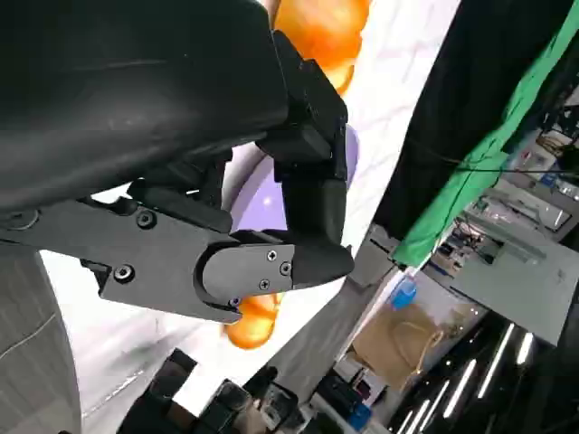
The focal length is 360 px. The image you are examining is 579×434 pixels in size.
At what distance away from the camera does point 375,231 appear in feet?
3.309

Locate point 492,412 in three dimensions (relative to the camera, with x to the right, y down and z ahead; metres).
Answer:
(1.918, 1.890, 3.407)

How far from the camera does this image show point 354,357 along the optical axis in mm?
1364

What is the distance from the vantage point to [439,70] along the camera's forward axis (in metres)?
0.701

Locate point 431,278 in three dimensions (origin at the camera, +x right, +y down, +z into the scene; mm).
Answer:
(2164, 963, 5630)

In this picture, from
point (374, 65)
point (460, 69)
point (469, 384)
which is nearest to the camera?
point (374, 65)

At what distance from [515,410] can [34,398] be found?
3.671 meters

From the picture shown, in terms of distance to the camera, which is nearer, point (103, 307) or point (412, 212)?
point (103, 307)

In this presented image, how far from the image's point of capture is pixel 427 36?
0.436m

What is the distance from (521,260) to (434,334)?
0.424m

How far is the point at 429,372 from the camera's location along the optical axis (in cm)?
464.3

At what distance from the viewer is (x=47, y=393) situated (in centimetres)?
116.2

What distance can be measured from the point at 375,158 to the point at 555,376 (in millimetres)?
3578

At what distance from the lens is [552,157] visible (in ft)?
20.488

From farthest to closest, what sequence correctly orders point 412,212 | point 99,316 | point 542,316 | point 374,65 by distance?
point 542,316 > point 412,212 > point 374,65 > point 99,316

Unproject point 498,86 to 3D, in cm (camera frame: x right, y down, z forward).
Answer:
(38.2, -24.8, 65.8)

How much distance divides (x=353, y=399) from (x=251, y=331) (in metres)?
4.550

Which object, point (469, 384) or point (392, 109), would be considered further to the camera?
point (469, 384)

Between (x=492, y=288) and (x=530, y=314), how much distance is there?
13.0 centimetres

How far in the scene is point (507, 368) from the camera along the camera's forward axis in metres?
3.646

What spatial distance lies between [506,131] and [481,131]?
0.118m

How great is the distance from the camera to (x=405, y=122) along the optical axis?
56.3 cm

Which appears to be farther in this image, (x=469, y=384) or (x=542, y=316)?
(x=469, y=384)
